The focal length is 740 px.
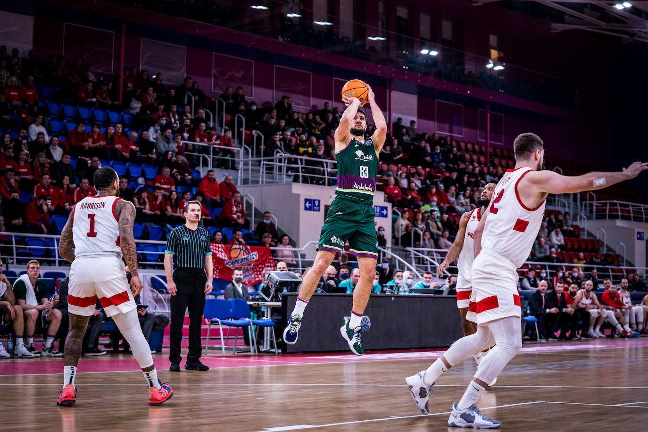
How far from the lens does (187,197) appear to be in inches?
714

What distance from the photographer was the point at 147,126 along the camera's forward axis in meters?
20.5

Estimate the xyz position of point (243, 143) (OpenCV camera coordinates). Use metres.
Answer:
(-2.45, -2.21, 22.48)

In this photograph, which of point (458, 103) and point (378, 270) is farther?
point (458, 103)

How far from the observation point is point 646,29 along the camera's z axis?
107ft

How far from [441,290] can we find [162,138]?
8.74 m

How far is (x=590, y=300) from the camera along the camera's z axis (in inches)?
807

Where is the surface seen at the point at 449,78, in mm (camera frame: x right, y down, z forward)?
(5075, -5572, 30031)

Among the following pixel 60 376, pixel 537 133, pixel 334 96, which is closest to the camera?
pixel 60 376

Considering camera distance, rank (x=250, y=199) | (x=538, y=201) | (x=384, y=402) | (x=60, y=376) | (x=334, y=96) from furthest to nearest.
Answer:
(x=334, y=96), (x=250, y=199), (x=60, y=376), (x=384, y=402), (x=538, y=201)

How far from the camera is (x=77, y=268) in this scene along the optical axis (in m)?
6.65

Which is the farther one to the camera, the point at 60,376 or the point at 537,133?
the point at 537,133

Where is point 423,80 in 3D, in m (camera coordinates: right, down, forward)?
(3.97, -5.40, 29.64)

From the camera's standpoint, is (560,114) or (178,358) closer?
(178,358)

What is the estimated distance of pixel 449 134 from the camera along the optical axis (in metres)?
34.1

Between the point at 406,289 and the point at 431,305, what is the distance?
0.67m

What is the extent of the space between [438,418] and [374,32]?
896 inches

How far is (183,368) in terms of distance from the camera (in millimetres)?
10633

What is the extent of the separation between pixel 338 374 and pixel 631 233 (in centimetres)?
2534

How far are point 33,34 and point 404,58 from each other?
43.2ft

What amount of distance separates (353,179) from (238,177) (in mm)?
16079

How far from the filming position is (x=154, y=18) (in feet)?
75.4

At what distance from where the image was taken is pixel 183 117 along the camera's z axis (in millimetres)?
21750
